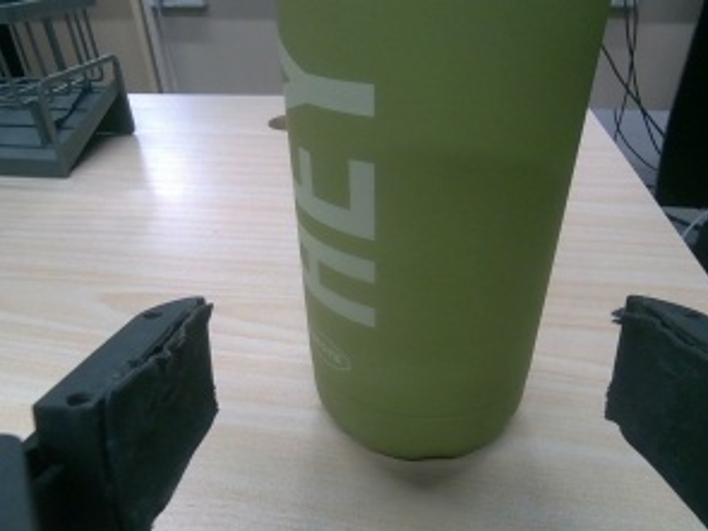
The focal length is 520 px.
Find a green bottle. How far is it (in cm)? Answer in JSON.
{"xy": [433, 217], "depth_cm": 10.9}
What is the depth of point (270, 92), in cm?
167.0
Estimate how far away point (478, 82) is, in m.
0.094
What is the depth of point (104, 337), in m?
0.211
